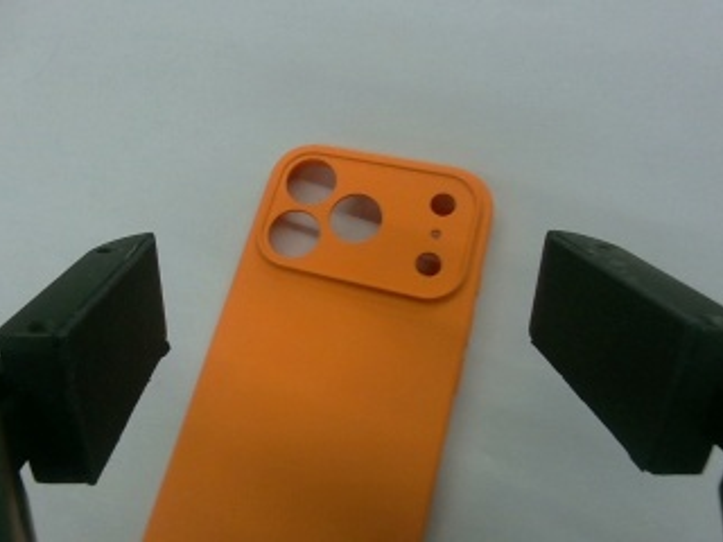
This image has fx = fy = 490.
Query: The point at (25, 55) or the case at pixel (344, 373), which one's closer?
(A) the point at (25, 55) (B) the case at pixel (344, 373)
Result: B
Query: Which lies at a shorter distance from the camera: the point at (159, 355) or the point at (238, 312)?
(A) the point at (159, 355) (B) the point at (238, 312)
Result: A
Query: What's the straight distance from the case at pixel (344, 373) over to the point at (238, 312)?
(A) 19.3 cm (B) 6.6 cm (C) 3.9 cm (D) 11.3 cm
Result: C
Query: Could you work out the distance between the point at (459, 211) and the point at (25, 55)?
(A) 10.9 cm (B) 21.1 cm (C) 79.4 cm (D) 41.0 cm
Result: B
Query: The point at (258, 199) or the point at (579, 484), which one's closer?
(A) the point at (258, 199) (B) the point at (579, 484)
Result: B
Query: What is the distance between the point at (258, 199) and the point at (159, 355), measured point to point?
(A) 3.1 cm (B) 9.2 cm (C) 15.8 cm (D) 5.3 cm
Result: B
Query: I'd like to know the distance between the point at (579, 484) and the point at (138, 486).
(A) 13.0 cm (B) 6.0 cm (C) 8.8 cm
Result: A
